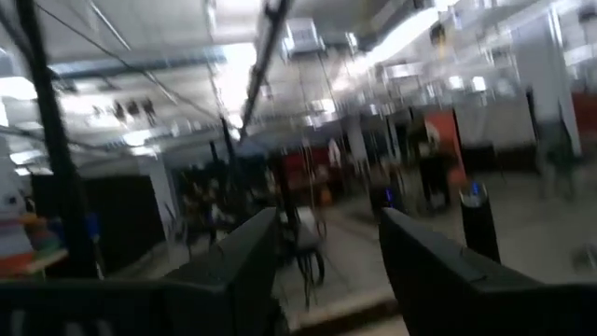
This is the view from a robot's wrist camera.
(1) Guess how far pixel (17, 65) is from the lens. Round it.
Solution: 3.0 m
(2) How far apart are pixel (367, 91) and pixel (354, 93) in real space, point to point? Round it.
Solution: 0.2 m
(3) nearer the camera? pixel (207, 126) or pixel (537, 256)
Solution: Pixel (537, 256)
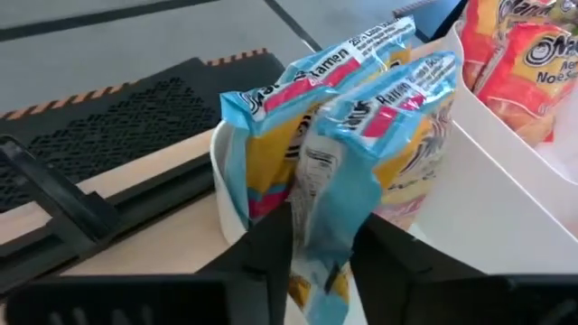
(4) Guess how far pixel (13, 97) is from the lens. Round it.
Solution: 1.1 m
(5) How far apart are pixel (278, 21) and pixel (51, 150) in real space, point to point? Round it.
Solution: 1.6 m
(6) nearer the camera? pixel (352, 213) or pixel (51, 150)
Solution: Pixel (352, 213)
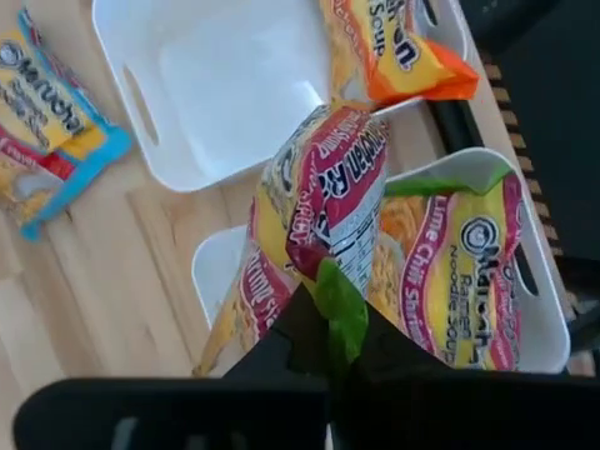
(7) Guess how far pixel (50, 195) is from the lens. Round it.
Solution: 0.3 m
(8) How far apart are pixel (140, 318) and pixel (566, 169) in real space, point to point? Round it.
Solution: 1.1 m
(9) nearer the camera? pixel (449, 279) or pixel (150, 269)
Solution: Pixel (449, 279)
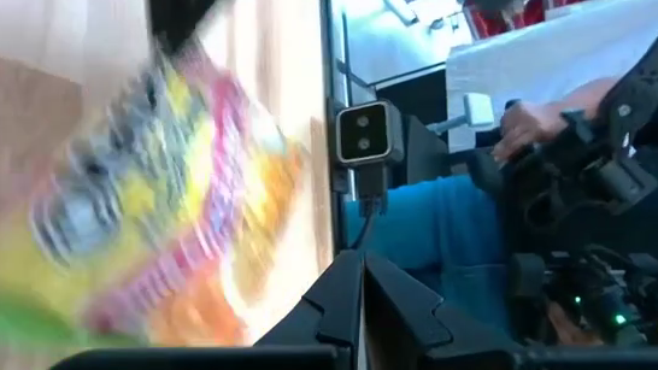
(10) Guess how far pixel (345, 227) is from the lens. Round it.
Solution: 0.3 m
(11) How far apart are pixel (315, 48) and pixel (369, 65) in real space, point to point? Round it.
Solution: 2.0 m
(12) nearer the camera? pixel (469, 53) or pixel (369, 65)
Solution: Pixel (469, 53)
